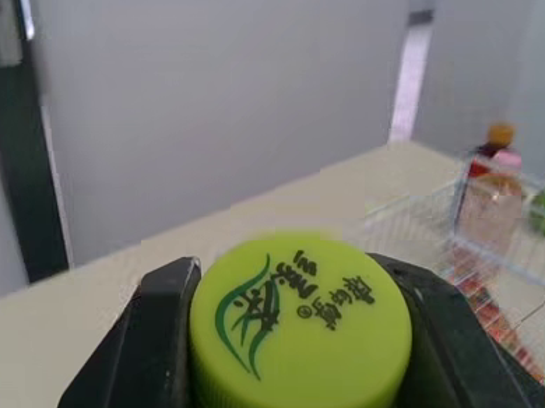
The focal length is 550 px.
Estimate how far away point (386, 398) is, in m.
0.07
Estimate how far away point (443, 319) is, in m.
0.07
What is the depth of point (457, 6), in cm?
95.5
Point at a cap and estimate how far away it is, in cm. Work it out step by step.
Pixel: (301, 323)
Edge pixels: (192, 356), (408, 356)
Size in pixels = 408 - 192 = 216 px
True size ≈ 2.8 cm
Depth = focal length × true size / size in pixels = 550 × 2.8 / 216 = 7.1 cm
